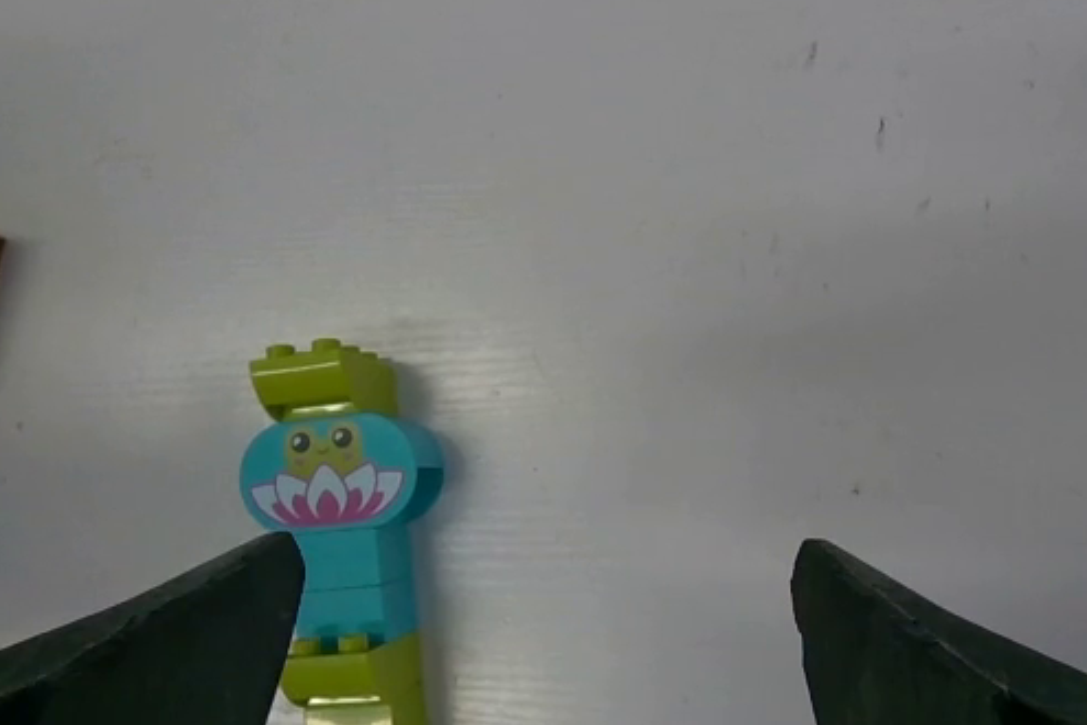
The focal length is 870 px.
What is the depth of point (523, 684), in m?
0.303
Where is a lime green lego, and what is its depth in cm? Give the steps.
Position in the image: (323, 381)
Opposite edges: (253, 381), (394, 375)
Size in pixels = √((394 - 253)² + (381 - 375)²) = 141 px
True size ≈ 4.9 cm
Depth = focal length × true size / size in pixels = 870 × 4.9 / 141 = 30.2 cm
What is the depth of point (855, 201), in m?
0.290
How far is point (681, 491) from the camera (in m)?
0.296
